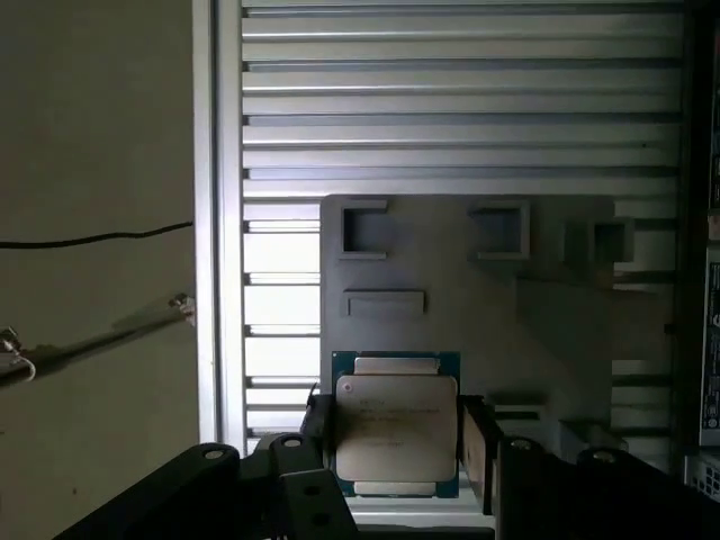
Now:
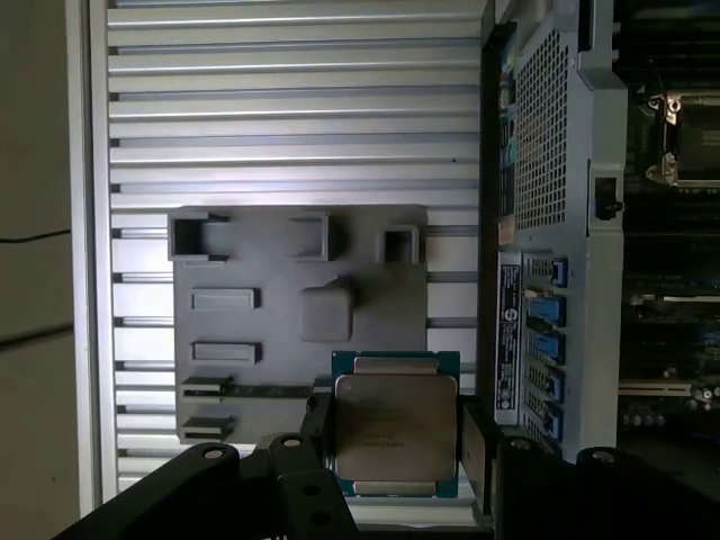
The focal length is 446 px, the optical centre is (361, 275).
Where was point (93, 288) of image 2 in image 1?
[217, 291]
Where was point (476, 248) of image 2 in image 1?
[673, 244]
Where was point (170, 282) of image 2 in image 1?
[313, 285]
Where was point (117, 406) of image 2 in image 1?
[247, 429]
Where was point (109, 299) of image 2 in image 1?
[239, 305]
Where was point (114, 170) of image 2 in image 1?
[246, 152]
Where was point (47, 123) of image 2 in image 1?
[68, 115]
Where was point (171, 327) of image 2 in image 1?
[314, 337]
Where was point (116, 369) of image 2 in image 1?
[246, 386]
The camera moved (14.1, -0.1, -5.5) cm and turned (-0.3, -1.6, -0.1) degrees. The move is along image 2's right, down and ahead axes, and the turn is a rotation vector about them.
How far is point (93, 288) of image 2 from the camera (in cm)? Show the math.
Match in image 1: (217, 291)
Lens distortion: small
Corrected for the turn = (217, 291) rotated by (0.3, 1.6, 0.1) degrees = (231, 288)
Parallax in x = 231 - 93 = 138 px
Pixels from centre = 231 - 361 = -130 px
Depth = (focal length * move right - pixels from centre * move ahead) / parallax = (446 * 14.1 - (-130) * (-5.5)) / 138 = (6288.6 - 715) / 138 = 5573.6 / 138 = 40.4 cm
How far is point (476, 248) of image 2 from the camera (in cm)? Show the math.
Match in image 1: (673, 244)
Lens distortion: small
Corrected for the turn = (673, 244) rotated by (0.3, 1.6, 0.1) degrees = (692, 242)
Parallax in x = 692 - 476 = 216 px
Pixels from centre = 692 - 361 = 331 px
Depth = (focal length * move right - pixels from centre * move ahead) / parallax = (446 * 14.1 - 331 * (-5.5)) / 216 = (6288.6 - (-1820.5)) / 216 = 8109.1 / 216 = 37.5 cm
